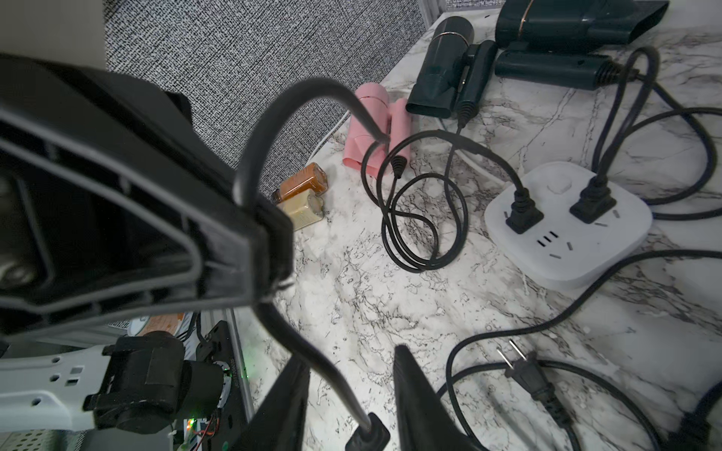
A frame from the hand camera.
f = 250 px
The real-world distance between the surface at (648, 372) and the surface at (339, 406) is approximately 26.6 cm.
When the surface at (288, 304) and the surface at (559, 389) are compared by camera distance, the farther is the surface at (288, 304).
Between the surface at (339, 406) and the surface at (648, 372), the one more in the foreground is the surface at (648, 372).
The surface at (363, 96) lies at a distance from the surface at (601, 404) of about 44.6 cm.
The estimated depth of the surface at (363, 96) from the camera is 44.2 cm.
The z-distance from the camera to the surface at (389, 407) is 25.7 cm.
